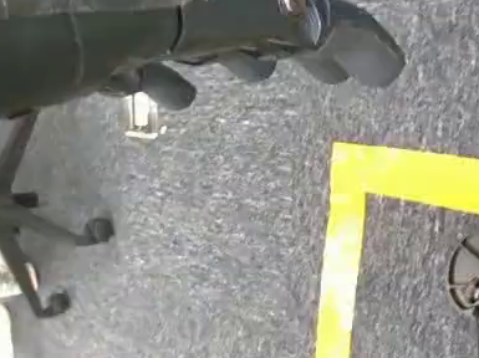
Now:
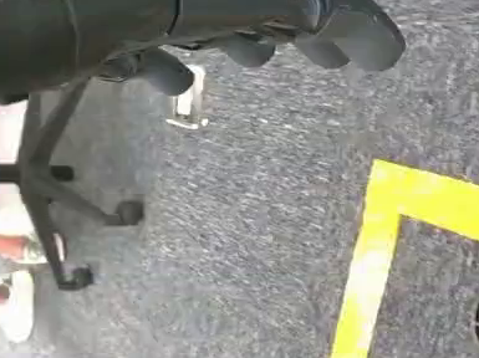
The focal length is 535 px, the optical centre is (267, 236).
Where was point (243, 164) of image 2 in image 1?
[207, 166]
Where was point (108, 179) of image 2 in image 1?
[74, 200]
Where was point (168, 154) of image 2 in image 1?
[131, 167]
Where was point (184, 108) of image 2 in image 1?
[142, 119]
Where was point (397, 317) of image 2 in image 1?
[375, 293]
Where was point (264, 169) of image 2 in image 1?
[228, 168]
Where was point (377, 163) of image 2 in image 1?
[337, 146]
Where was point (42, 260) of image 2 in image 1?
[16, 291]
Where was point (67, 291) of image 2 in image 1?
[45, 319]
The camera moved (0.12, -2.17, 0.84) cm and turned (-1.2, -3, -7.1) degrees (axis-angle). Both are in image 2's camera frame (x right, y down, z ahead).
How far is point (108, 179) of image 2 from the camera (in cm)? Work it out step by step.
Match in image 1: (74, 200)
Lens distortion: small
Corrected for the turn = (74, 200) rotated by (1.2, 3, 7.1) degrees = (111, 168)
Shift in y = 168 - 179 = -11 px
Pixels from centre = 168 - 236 = -68 px
Depth = (focal length * move down - pixels from centre * move ahead) / shift = (535 * (-2.17) - (-68) * 0.84) / (-11) = (-1160.95 - (-57.12)) / (-11) = -1103.83 / (-11) = 100.3 cm
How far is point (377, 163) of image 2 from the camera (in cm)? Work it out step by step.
Match in image 1: (337, 146)
Lens distortion: small
Corrected for the turn = (337, 146) rotated by (1.2, 3, 7.1) degrees = (377, 145)
Shift in y = 145 - 163 = -18 px
Pixels from centre = 145 - 236 = -91 px
Depth = (focal length * move down - pixels from centre * move ahead) / shift = (535 * (-2.17) - (-91) * 0.84) / (-18) = (-1160.95 - (-76.44)) / (-18) = -1084.51 / (-18) = 60.3 cm
